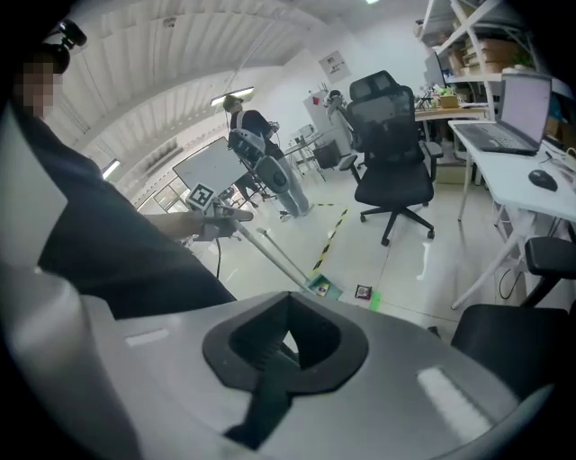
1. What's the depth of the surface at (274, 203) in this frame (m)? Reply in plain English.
Looks like 2.84 metres.
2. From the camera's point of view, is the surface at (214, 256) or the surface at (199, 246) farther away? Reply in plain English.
The surface at (199, 246) sits farther back.
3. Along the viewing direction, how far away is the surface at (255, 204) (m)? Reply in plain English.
3.44 metres, roughly.
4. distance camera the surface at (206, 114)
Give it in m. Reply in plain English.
It's about 2.68 metres away.
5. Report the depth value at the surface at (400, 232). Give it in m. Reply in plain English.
Its depth is about 0.93 metres.
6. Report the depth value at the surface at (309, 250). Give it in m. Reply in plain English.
I'd estimate 1.37 metres.
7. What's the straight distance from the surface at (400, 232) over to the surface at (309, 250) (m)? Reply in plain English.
It comes to 0.86 metres.
